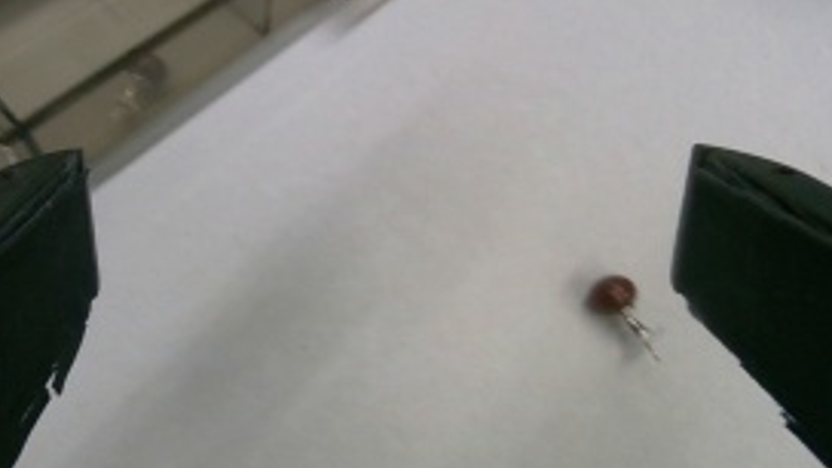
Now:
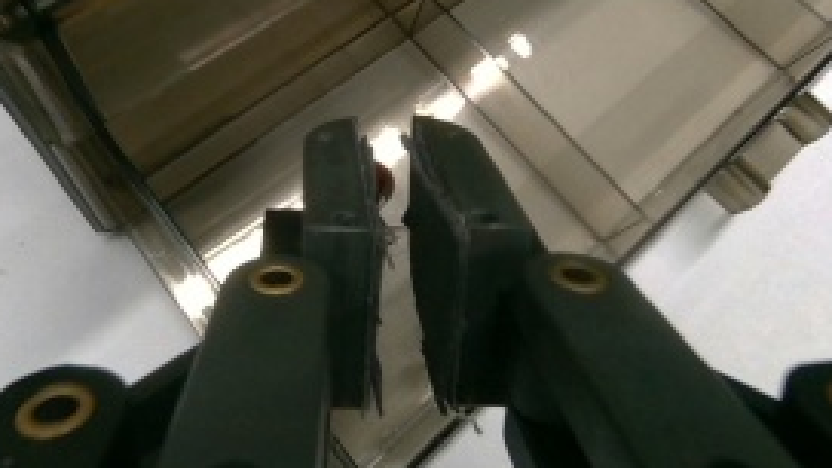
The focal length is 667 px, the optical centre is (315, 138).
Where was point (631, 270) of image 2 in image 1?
[286, 50]
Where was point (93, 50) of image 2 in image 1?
out of view
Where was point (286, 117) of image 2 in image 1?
out of view
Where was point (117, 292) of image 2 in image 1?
out of view
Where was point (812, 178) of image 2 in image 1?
out of view
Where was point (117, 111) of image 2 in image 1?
out of view
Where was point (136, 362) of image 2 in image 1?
out of view
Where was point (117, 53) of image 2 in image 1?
out of view
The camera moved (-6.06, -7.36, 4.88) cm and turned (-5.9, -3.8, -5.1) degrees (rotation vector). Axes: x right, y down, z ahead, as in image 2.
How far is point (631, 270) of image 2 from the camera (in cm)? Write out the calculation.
Same point in image 1: (286, 50)
Lens distortion: small
Without the rotation = (286, 50) rotated by (5.9, 3.8, 5.1) degrees = (341, -21)
Shift in y = -21 - 270 = -291 px
Pixels from centre = -21 - 138 = -159 px
Depth = (focal length · move down - pixels from centre · move ahead) / shift = (667 · (-7.36) - (-159) · 4.88) / (-291) = (-4909.12 - (-775.92)) / (-291) = -4133.2 / (-291) = 14.2 cm
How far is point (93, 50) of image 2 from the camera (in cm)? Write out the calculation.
Same point in image 1: out of view, so can't triangulate
Estimated depth ≈ 9.1 cm
